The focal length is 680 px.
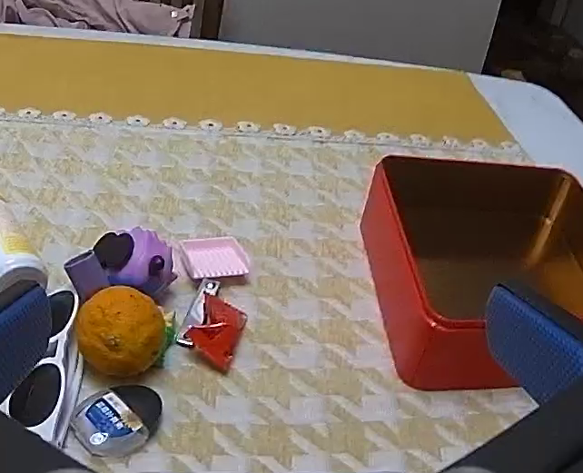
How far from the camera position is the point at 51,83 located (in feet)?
2.149

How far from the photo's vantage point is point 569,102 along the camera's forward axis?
8.612ft

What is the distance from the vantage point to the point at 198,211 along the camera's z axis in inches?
21.36

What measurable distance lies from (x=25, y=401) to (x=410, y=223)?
1.099ft

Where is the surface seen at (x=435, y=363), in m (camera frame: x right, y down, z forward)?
(0.090, 0.082, 0.419)

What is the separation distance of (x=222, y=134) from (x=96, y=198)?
153 mm

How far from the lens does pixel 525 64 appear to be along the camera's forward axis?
277.2 centimetres

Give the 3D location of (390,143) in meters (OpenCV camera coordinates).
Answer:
(0.098, -0.091, 0.671)

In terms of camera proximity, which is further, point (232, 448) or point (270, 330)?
point (270, 330)

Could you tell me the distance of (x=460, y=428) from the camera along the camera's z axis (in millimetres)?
413

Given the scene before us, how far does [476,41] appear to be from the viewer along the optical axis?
1584 millimetres

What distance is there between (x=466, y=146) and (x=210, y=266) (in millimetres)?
335

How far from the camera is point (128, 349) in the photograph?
1.236 feet

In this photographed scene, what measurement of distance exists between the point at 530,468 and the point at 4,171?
545 millimetres

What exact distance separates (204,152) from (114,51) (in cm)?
21.4

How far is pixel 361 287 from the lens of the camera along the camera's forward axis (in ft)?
1.659

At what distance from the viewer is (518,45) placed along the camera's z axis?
2.920 m

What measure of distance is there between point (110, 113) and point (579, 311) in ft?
1.501

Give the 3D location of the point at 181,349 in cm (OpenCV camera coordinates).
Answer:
(-7.0, 7.4, 43.3)
